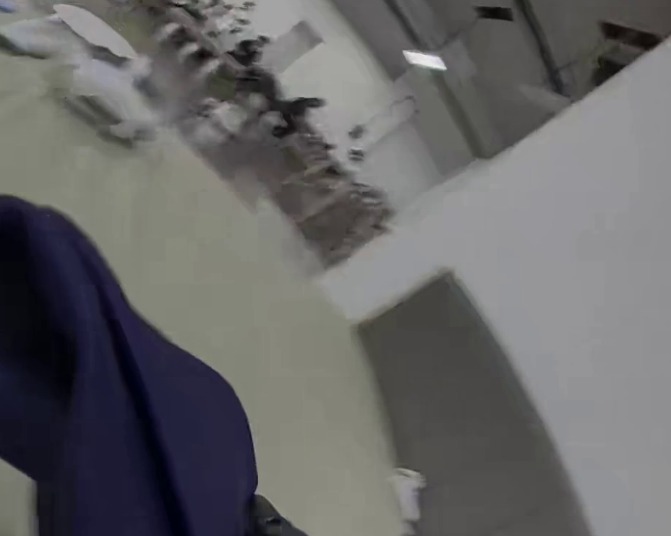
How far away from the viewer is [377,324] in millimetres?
1333

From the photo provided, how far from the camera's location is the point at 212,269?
2.119 ft

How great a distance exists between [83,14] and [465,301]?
151.1cm

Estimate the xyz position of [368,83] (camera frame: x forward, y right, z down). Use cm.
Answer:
(765.5, 80.1, -356.4)

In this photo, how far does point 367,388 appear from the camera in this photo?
1.13 m

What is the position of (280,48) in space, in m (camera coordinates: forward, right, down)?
(6.969, -0.765, -4.057)

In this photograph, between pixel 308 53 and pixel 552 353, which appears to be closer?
pixel 552 353

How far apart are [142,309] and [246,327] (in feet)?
0.78

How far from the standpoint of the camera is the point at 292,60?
23.322 ft

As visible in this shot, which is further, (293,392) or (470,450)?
(470,450)

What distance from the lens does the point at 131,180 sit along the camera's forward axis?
0.57 meters

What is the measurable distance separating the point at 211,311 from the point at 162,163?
0.35m

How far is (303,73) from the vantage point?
285.47 inches

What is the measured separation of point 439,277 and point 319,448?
2.731 ft

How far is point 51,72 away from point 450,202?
1.49 meters

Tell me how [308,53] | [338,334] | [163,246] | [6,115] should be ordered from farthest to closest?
1. [308,53]
2. [338,334]
3. [163,246]
4. [6,115]

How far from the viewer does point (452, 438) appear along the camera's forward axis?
3.058 feet

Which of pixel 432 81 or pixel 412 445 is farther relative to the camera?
pixel 432 81

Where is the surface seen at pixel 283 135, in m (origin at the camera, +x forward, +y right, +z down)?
(7.052, -0.822, -2.345)

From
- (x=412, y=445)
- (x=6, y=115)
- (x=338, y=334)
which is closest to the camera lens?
(x=6, y=115)

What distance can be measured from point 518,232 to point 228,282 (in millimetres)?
1087

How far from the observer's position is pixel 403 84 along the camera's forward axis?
25.667 feet

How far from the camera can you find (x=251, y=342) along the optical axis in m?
0.62
